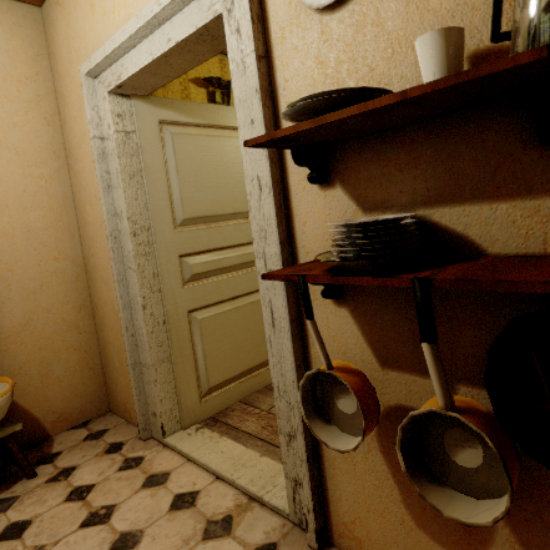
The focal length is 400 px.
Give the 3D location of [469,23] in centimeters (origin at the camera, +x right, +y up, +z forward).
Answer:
(48, 62, 88)

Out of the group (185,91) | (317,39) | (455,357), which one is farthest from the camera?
(185,91)

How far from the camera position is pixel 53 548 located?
1954 mm

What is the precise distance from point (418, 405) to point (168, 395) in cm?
182

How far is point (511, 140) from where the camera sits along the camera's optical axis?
87 centimetres

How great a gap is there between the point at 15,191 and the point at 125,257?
93 centimetres

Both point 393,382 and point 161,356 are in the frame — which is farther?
point 161,356

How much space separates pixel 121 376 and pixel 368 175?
243 centimetres

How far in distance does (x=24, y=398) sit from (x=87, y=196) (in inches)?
54.6

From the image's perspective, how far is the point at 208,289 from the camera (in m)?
2.77

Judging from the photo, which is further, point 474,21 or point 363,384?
point 363,384

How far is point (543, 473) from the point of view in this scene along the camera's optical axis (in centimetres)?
99

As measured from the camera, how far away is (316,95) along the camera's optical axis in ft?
2.98

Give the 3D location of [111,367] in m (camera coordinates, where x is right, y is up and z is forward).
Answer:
(-1.15, -0.64, 3.07)

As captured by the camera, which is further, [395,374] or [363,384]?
[395,374]

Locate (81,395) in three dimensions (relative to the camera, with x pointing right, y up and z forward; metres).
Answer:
(-1.36, -0.85, 3.12)

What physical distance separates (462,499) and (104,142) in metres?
2.47

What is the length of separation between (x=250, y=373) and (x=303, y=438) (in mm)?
1529

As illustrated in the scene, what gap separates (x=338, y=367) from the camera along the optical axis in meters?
1.17

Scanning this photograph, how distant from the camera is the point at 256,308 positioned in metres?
3.06

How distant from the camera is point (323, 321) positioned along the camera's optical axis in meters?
1.45

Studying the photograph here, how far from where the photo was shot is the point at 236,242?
2.91 metres

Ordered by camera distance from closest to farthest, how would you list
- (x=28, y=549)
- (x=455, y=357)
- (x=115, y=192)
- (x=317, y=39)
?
(x=455, y=357) < (x=317, y=39) < (x=28, y=549) < (x=115, y=192)
